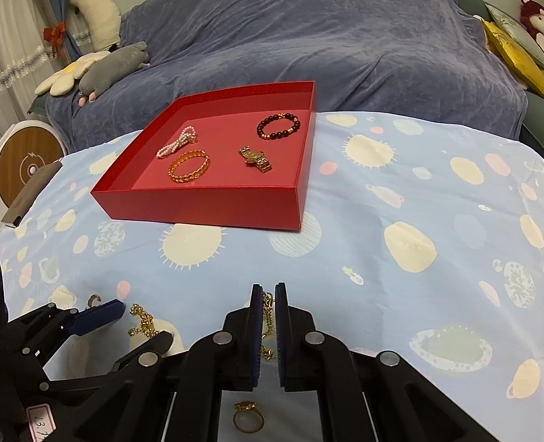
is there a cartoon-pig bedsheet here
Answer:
no
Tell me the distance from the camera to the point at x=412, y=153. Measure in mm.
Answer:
approx. 262 mm
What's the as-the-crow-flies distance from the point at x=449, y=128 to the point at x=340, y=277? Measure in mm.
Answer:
approx. 325 mm
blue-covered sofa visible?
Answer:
yes
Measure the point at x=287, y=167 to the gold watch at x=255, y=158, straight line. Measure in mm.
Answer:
approx. 37 mm
